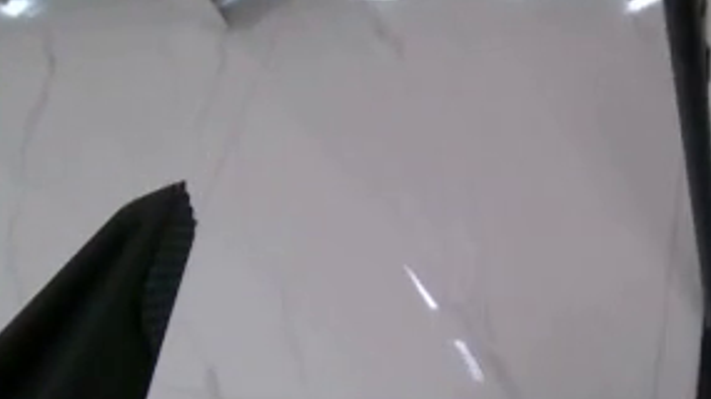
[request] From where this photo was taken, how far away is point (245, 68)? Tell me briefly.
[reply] 5.2 ft or so.
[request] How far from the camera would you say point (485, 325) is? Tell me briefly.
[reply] 3.7 ft or so.
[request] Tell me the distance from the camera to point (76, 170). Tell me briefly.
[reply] About 5.3 ft from the camera.
